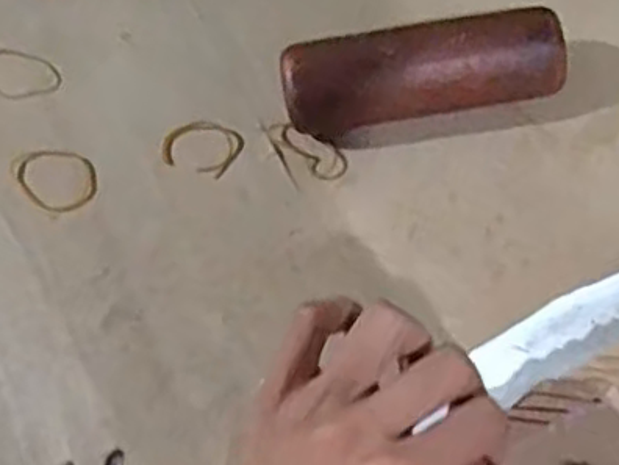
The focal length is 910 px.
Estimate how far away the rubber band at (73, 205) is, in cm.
48.7
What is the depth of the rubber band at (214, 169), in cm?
49.8
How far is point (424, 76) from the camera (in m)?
0.462
